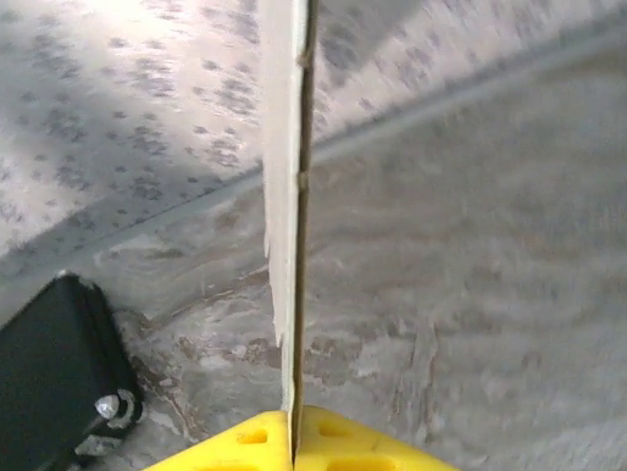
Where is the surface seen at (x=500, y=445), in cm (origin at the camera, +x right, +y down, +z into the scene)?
(13.9, 15.6, 35.3)

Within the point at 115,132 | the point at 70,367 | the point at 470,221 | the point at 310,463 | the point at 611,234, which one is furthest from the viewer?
the point at 115,132

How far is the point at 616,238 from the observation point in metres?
0.387

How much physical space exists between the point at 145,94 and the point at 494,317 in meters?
0.391

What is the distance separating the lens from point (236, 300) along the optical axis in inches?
20.05

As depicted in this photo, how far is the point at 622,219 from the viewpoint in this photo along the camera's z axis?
1.284ft

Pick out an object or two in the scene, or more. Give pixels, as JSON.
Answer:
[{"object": "paper box", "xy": [287, 204]}]

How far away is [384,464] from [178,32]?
439 millimetres

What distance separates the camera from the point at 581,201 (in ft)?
1.346

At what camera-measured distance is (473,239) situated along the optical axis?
0.433m

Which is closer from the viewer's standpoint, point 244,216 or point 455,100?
point 455,100

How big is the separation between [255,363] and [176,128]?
267 mm

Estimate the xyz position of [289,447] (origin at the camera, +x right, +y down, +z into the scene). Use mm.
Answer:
(-4, 34, 74)

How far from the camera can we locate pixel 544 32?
49.3cm

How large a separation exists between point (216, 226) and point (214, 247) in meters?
0.027

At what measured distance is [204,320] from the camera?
514mm

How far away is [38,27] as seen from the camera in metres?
0.403

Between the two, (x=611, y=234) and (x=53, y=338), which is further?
(x=53, y=338)
